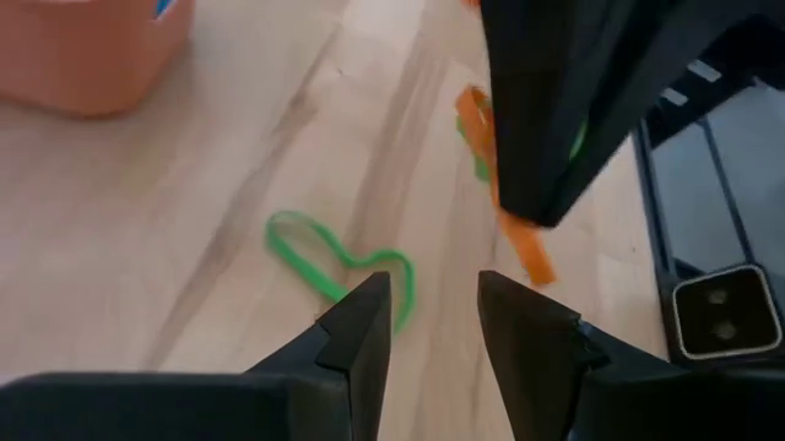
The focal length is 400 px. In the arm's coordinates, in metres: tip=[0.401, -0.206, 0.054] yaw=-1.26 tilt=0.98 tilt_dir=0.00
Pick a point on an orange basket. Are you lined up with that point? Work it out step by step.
Orange basket: at (88, 49)
Where the gripper would land, going straight down: (363, 344)
Error right in the picture ≈ -0.108 m
Error up in the picture ≈ 0.069 m
Picture right, in the arm's axes = (cos(yaw), sin(yaw)) = (cos(-1.26), sin(-1.26)) = (0.306, -0.952)
Picture up, in the arm's axes = (-sin(yaw), cos(yaw)) = (0.952, 0.306)
Move = error right · picture right + error up · picture up = -0.108 · (0.306, -0.952) + 0.069 · (0.952, 0.306) = (0.033, 0.124) m
New position = tip + move = (0.401, -0.206) + (0.033, 0.124) = (0.434, -0.082) m
Length of the move = √(0.033² + 0.124²) = 0.128 m
Lined up (within 0.02 m)? 0.128 ≥ 0.02, so no
